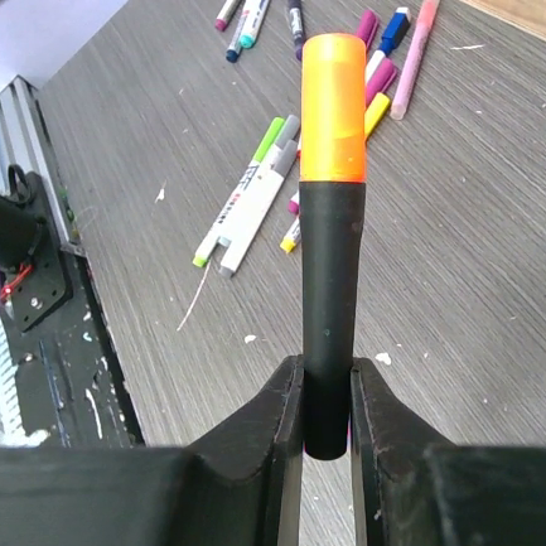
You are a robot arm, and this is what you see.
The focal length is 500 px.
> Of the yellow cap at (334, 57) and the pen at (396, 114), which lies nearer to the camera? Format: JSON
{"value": "yellow cap"}
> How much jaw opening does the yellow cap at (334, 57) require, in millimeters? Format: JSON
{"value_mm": 14}
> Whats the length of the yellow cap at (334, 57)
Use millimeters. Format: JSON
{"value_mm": 32}
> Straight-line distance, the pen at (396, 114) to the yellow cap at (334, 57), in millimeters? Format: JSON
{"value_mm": 276}
